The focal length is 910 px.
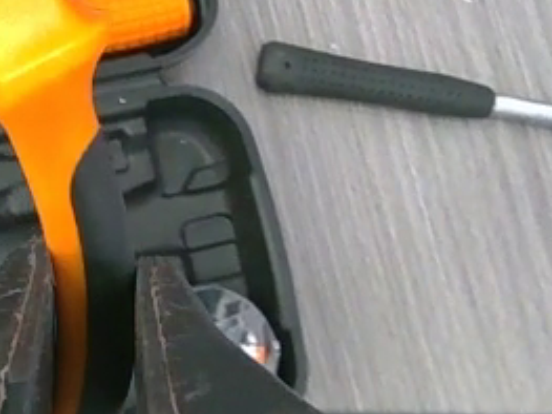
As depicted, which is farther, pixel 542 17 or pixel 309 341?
pixel 542 17

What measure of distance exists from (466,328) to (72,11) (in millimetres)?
326

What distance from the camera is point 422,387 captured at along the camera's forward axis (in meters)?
0.404

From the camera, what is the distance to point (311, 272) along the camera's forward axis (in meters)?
0.399

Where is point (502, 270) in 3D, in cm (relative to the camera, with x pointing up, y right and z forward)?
(-2.7, 9.7, 42.6)

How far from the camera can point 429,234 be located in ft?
1.374

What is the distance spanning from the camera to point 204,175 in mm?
386

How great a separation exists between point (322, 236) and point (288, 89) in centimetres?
6.6

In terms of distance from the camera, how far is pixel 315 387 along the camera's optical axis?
390 millimetres

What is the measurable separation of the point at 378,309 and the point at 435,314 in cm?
2.6

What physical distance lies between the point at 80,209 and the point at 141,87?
0.242 m

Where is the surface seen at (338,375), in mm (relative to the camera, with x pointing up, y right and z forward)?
(-70, 24, 394)

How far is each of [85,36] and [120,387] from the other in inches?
2.10

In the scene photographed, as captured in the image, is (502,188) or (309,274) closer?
(309,274)

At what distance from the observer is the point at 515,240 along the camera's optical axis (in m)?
0.431

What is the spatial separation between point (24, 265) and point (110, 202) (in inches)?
0.60

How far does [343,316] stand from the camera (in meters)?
0.400

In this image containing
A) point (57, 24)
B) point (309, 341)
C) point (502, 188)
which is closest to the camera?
point (57, 24)

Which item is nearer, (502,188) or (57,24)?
(57,24)

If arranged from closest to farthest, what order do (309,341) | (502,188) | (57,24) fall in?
(57,24) → (309,341) → (502,188)

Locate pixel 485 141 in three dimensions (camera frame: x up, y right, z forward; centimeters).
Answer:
(3.0, 9.3, 43.7)

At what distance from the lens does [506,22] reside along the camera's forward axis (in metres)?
0.453

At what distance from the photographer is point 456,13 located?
44.6 centimetres
